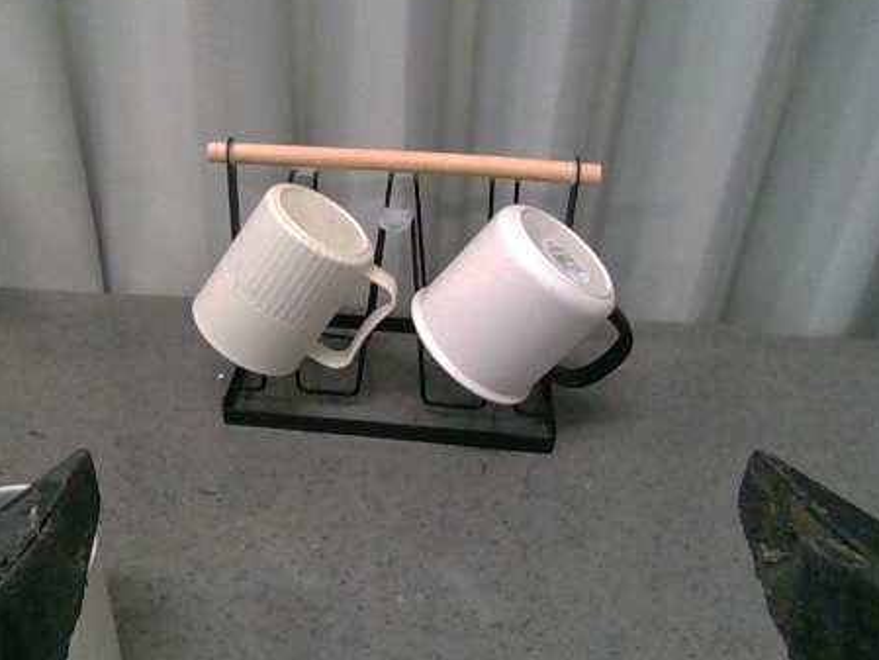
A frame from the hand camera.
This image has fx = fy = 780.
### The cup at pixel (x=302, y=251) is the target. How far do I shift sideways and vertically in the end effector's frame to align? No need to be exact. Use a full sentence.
To center the cup at pixel (x=302, y=251) on the tool axis, the gripper moves 3 centimeters left and 13 centimeters down.

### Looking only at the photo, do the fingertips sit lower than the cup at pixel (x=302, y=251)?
Yes.

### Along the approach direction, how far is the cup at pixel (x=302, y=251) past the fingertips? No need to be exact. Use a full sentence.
The forward distance from the fingertips along the gripper's axis to the cup at pixel (x=302, y=251) is 32 centimeters.

